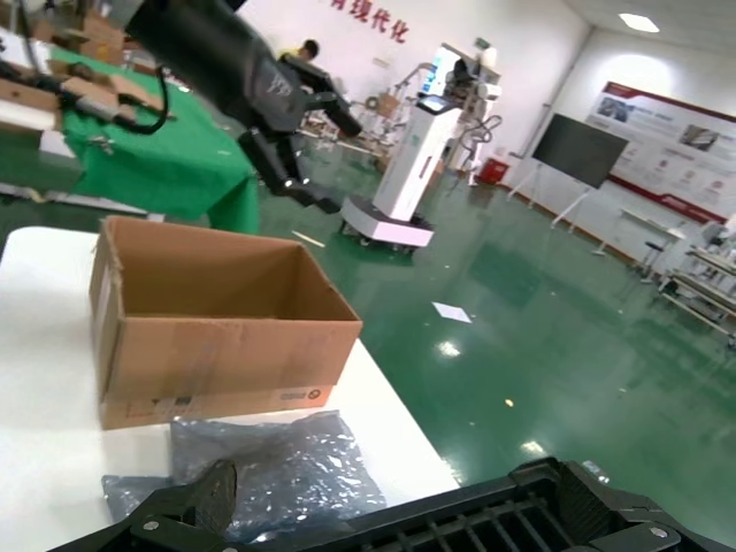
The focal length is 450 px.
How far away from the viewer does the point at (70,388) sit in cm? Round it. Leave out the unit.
56
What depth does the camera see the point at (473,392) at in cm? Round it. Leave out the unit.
231
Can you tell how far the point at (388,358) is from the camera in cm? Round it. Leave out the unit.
230
